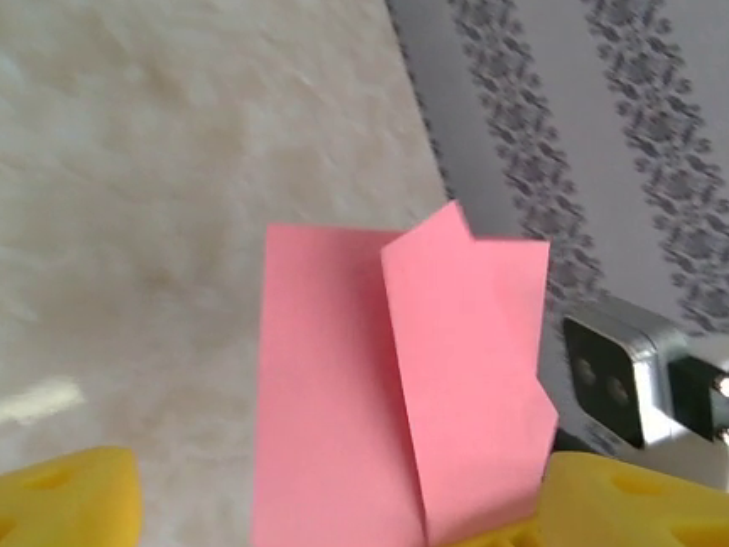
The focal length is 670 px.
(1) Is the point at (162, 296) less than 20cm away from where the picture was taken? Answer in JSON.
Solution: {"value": false}
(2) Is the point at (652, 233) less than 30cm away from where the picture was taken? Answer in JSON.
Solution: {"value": false}
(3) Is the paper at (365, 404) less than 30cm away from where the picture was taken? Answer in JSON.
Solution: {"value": true}
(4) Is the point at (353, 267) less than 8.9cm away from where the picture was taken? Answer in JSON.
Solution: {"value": false}
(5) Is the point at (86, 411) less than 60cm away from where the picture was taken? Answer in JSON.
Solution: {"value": true}
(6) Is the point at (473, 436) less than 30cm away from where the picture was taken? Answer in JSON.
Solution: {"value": true}
